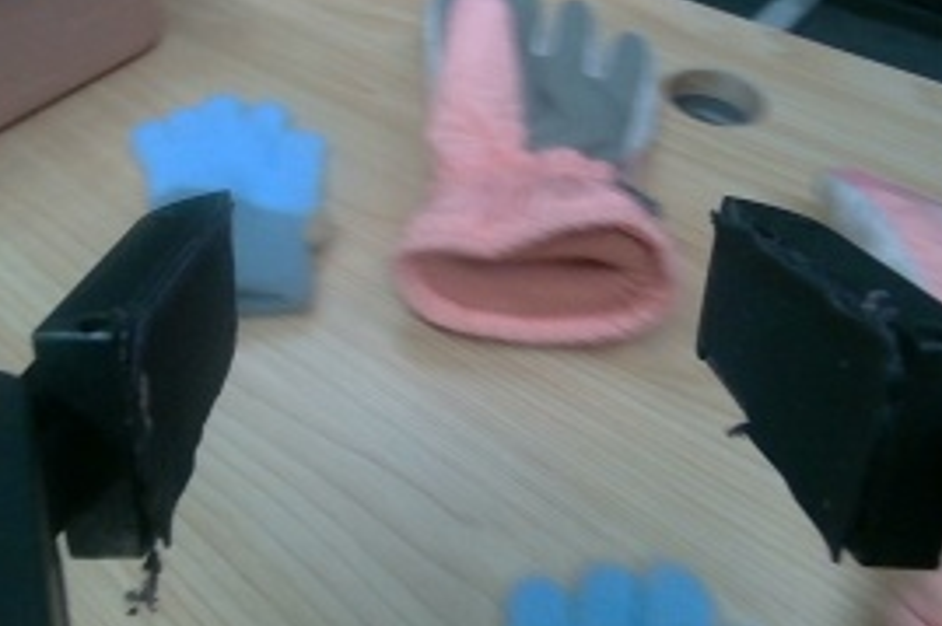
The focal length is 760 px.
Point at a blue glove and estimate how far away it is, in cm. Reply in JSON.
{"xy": [621, 592], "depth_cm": 21.4}
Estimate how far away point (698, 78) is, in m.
0.401
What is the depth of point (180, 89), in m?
0.391
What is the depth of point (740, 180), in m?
0.344
